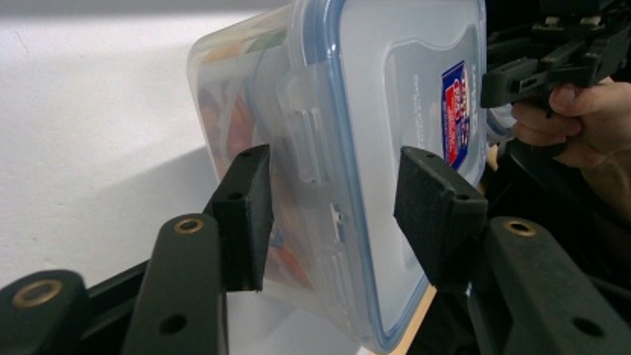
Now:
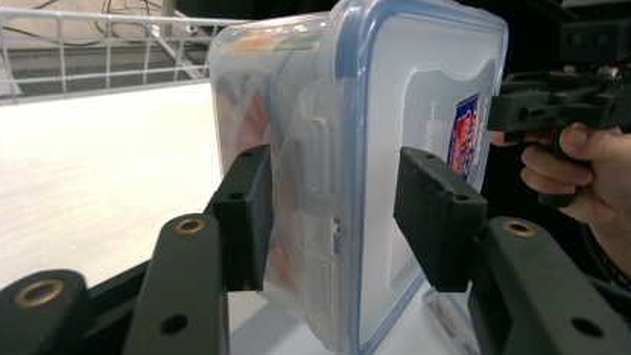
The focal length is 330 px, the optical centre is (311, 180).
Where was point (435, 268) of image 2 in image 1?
on the gripper
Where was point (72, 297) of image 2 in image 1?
on the gripper
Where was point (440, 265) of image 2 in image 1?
on the gripper
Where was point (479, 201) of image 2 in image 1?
on the gripper
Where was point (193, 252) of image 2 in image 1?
on the gripper
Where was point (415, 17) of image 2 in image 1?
out of view
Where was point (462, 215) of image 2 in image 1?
on the gripper
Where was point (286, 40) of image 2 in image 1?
moved
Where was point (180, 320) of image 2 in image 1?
on the gripper
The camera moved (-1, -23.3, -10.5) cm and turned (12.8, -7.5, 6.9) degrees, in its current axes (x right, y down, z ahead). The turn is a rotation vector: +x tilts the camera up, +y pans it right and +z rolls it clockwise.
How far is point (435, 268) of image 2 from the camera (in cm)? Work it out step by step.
Match in image 1: it moves with the camera, so can't triangulate
Depth ≈ 8.9 cm
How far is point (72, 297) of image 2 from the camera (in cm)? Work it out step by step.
Match in image 1: it moves with the camera, so can't triangulate
Depth ≈ 5.8 cm
